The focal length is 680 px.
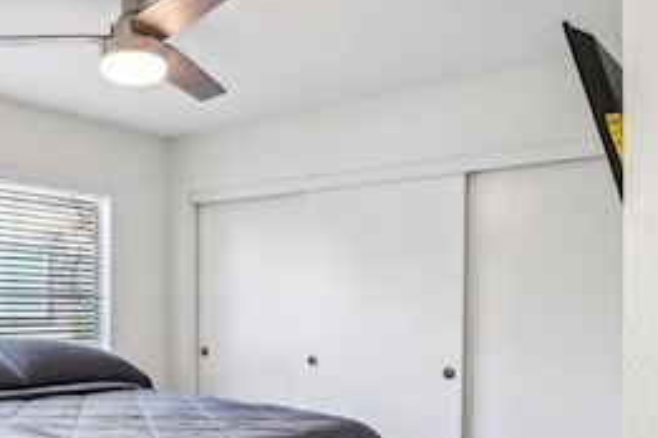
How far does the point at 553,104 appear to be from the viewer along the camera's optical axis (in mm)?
3537

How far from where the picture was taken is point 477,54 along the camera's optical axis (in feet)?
11.3

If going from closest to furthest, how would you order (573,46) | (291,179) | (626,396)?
(626,396) → (573,46) → (291,179)

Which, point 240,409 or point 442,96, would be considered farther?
point 442,96

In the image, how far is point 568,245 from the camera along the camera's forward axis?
3.49 m

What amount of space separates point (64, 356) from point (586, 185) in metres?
2.54

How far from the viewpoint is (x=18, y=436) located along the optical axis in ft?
6.46

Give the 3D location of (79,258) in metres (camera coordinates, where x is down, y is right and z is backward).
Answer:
(0.23, -1.53, -3.97)

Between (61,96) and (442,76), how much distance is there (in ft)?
6.32

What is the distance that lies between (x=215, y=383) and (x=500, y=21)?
261 cm

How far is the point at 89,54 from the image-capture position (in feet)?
9.79

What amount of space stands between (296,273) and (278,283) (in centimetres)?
15

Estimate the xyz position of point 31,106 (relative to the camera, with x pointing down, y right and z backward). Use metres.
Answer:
(-0.65, -1.67, -3.65)

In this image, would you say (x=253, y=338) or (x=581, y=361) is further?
(x=253, y=338)

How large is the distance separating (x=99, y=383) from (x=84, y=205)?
129 centimetres

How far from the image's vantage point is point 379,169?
390 cm

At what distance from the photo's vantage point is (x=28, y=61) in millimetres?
2990

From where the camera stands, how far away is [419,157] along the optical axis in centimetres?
380

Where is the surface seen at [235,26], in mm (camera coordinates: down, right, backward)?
(-771, -405, -2876)

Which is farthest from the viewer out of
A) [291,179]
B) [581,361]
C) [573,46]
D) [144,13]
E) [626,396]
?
[291,179]

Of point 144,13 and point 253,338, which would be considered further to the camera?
point 253,338

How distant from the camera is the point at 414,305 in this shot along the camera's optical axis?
3744 millimetres

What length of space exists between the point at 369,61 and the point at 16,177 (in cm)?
192
